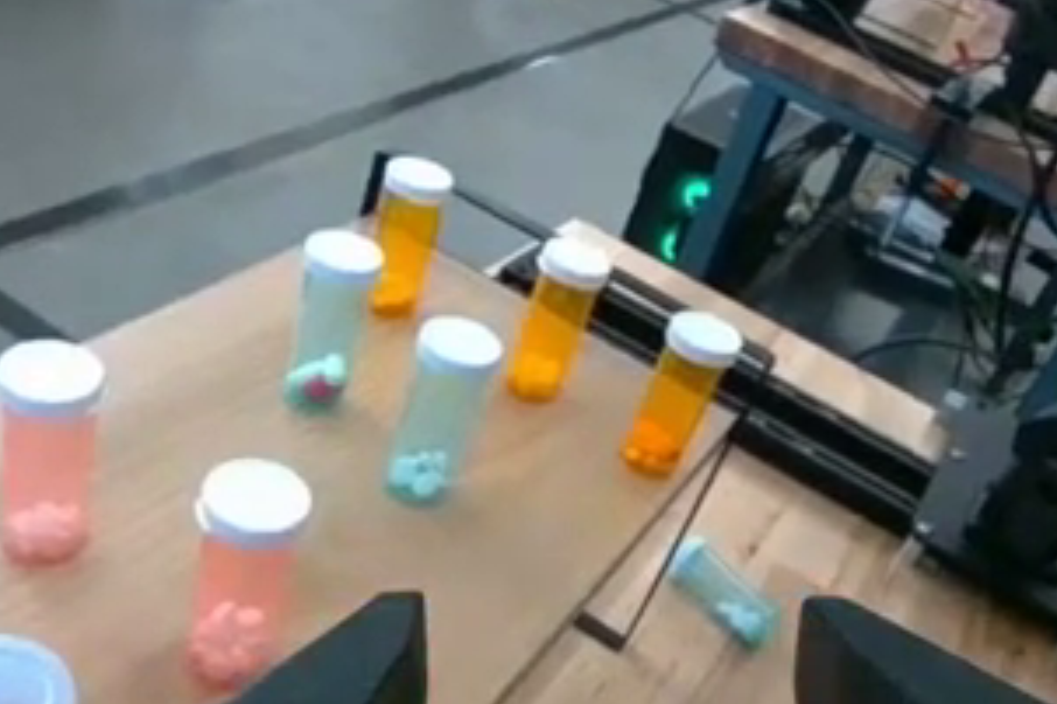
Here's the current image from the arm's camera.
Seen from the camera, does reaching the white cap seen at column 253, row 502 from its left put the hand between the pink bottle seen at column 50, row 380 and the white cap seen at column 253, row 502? yes
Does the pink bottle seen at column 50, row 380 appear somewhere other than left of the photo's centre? no
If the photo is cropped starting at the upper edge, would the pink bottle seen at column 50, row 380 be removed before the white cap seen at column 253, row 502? yes
